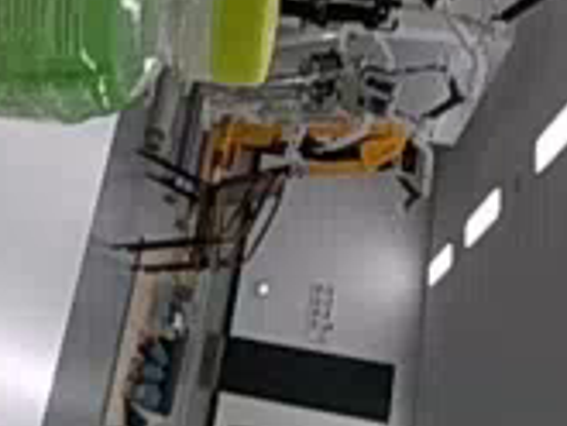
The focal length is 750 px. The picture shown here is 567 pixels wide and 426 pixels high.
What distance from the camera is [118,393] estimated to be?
454.7 cm

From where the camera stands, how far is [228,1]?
0.167 metres

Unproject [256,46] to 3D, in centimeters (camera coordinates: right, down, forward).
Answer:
(-0.7, -3.8, 16.9)

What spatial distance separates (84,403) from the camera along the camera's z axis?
396.3 cm

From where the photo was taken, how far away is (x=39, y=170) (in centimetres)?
46.0

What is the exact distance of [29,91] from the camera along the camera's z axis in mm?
163

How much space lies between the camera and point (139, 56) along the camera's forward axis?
17.1 cm

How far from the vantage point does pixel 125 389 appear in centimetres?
465.7

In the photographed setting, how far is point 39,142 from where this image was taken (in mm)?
453

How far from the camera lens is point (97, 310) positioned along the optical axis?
155.78 inches

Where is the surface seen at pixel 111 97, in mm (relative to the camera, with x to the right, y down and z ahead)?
(-41, -28, 173)

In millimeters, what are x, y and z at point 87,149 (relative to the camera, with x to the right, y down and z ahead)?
(-150, -49, 553)
